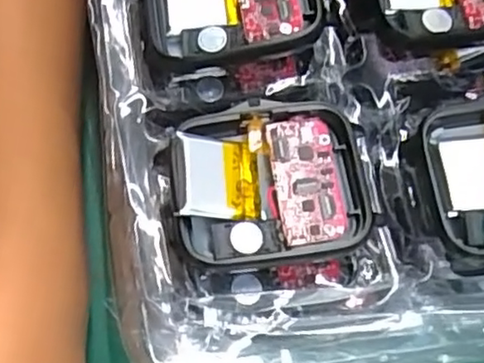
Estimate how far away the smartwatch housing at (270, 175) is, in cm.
14.4
